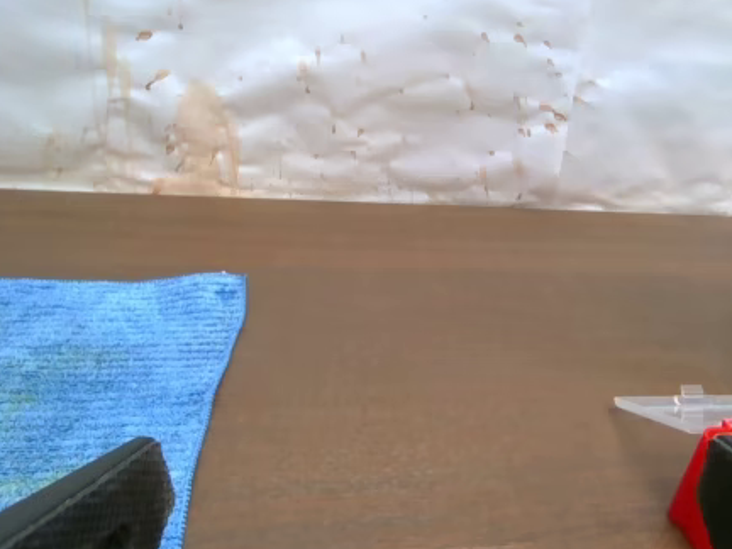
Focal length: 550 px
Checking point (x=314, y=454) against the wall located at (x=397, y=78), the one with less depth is point (x=314, y=454).
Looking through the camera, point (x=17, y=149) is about 0.58 metres away.
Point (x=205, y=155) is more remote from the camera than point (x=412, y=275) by 0.10 metres.
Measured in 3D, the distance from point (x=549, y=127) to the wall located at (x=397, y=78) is 0.18 metres.
